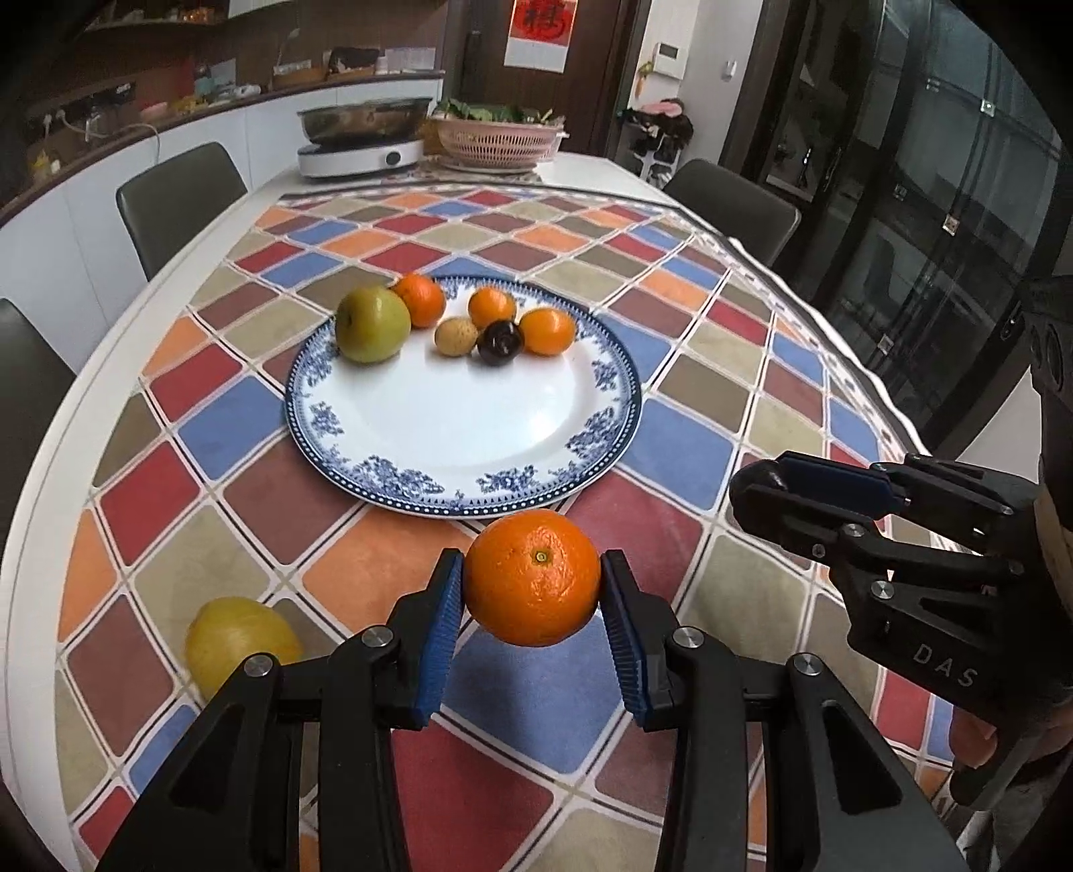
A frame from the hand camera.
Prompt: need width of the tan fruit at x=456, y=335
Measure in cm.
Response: 2.8 cm

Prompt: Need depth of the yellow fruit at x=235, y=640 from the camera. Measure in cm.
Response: 9.8 cm

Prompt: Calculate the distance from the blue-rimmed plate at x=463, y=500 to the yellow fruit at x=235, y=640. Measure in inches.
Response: 4.5 in

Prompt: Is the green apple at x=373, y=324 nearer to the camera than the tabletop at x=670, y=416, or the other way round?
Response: The green apple

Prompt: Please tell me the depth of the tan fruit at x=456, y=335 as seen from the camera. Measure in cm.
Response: 24.5 cm

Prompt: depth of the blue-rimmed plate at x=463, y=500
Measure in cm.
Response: 18.2 cm

